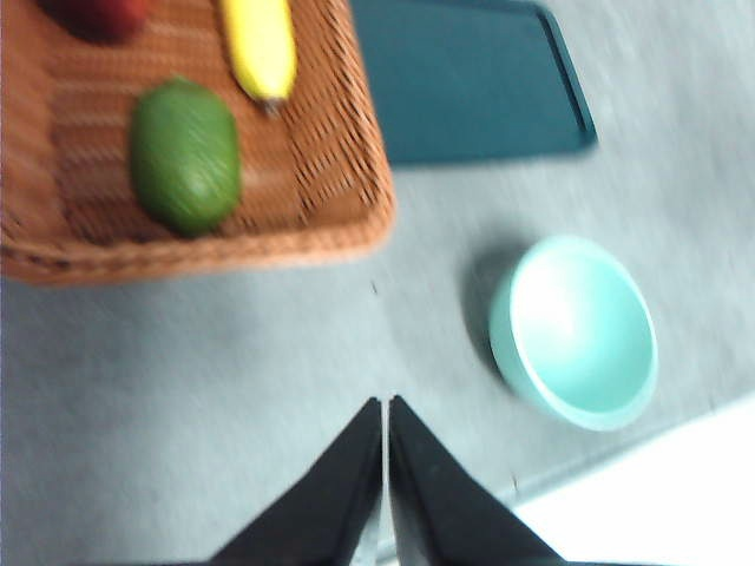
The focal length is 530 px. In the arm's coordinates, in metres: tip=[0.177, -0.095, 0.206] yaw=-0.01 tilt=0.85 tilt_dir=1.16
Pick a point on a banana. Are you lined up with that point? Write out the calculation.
Banana: at (262, 48)
Going straight down, the gripper lands at: (243, 470)
Offset right in the image ≈ -0.022 m, after correcting for the viewing angle (in raw pixels, the point is right of the landing spot)
Offset up in the image ≈ 0.230 m
Image right, in the arm's axes = (cos(yaw), sin(yaw)) = (cos(-0.01), sin(-0.01)) = (1.000, -0.010)
Image up, in the arm's axes = (-sin(yaw), cos(yaw)) = (0.010, 1.000)
Move = offset right * image right + offset up * image up = -0.022 * (1.000, -0.010) + 0.230 * (0.010, 1.000) = (-0.020, 0.230) m
Target = tip + move = (0.177, -0.095) + (-0.020, 0.230) = (0.157, 0.135) m
Distance to move = sqrt((-0.020)^2 + 0.230^2) = 0.231 m
Lined up (within 0.02 m)? 0.231 >= 0.02, so no
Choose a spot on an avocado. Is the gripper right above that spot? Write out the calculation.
Avocado: at (185, 156)
Going straight down, the gripper lands at: (243, 470)
Offset right in the image ≈ -0.053 m
Offset up in the image ≈ 0.139 m
Image right, in the arm's axes = (cos(yaw), sin(yaw)) = (cos(-0.01), sin(-0.01)) = (1.000, -0.010)
Image up, in the arm's axes = (-sin(yaw), cos(yaw)) = (0.010, 1.000)
Move = offset right * image right + offset up * image up = -0.053 * (1.000, -0.010) + 0.139 * (0.010, 1.000) = (-0.052, 0.140) m
Target = tip + move = (0.177, -0.095) + (-0.052, 0.140) = (0.125, 0.045) m
Distance to move = sqrt((-0.052)^2 + 0.140^2) = 0.149 m
Lined up (within 0.02 m)? 0.149 >= 0.02, so no
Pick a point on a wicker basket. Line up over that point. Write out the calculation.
Wicker basket: at (235, 243)
Going straight down, the gripper lands at: (243, 470)
Offset right in the image ≈ -0.025 m
Offset up in the image ≈ 0.101 m
Image right, in the arm's axes = (cos(yaw), sin(yaw)) = (cos(-0.01), sin(-0.01)) = (1.000, -0.010)
Image up, in the arm's axes = (-sin(yaw), cos(yaw)) = (0.010, 1.000)
Move = offset right * image right + offset up * image up = -0.025 * (1.000, -0.010) + 0.101 * (0.010, 1.000) = (-0.024, 0.101) m
Target = tip + move = (0.177, -0.095) + (-0.024, 0.101) = (0.153, 0.006) m
Distance to move = sqrt((-0.024)^2 + 0.101^2) = 0.104 m
Lined up before moving (within 0.02 m)? 0.104 >= 0.02, so no
